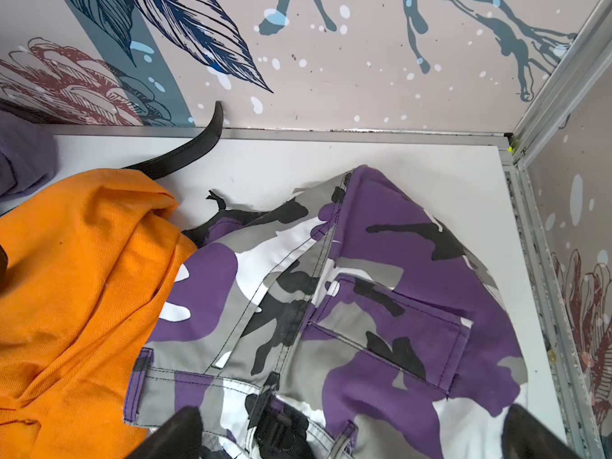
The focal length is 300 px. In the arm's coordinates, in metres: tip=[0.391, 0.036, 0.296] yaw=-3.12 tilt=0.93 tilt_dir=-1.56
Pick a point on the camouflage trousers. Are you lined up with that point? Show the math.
Camouflage trousers: at (388, 308)
Where the gripper would land if lowered straight down: (347, 414)
Error right in the image ≈ 0.037 m
Error up in the image ≈ 0.082 m
Image right, in the arm's axes = (cos(yaw), sin(yaw)) = (cos(-3.12), sin(-3.12)) = (-1.000, -0.022)
Image up, in the arm's axes = (-sin(yaw), cos(yaw)) = (0.022, -1.000)
Move = error right × image right + error up × image up = 0.037 × (-1.000, -0.022) + 0.082 × (0.022, -1.000) = (-0.035, -0.083) m
Goal = tip + move = (0.391, 0.036) + (-0.035, -0.083) = (0.356, -0.047) m
Distance to move = √((-0.035)² + (-0.083)²) = 0.090 m
Lined up (within 0.02 m)? 0.090 ≥ 0.02, so no
